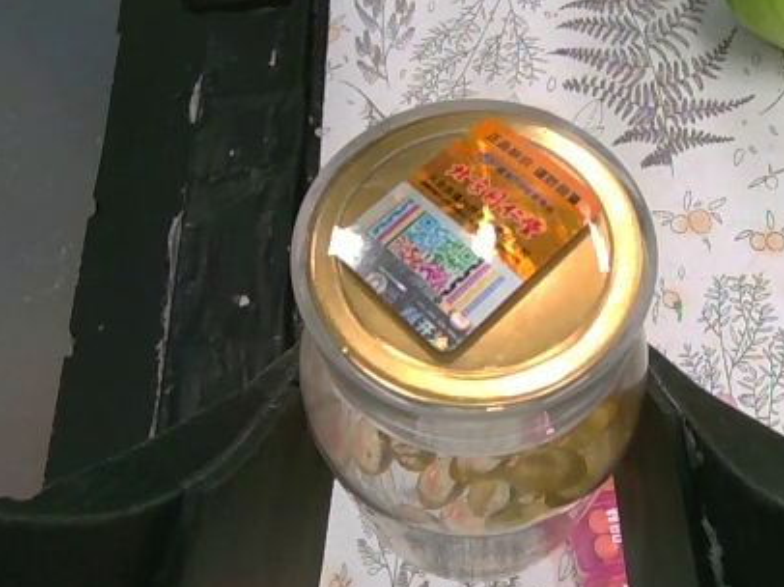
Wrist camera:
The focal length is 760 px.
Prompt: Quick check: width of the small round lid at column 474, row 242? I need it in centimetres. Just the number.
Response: 3.9

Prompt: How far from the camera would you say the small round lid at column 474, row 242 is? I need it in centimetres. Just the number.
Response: 8.0

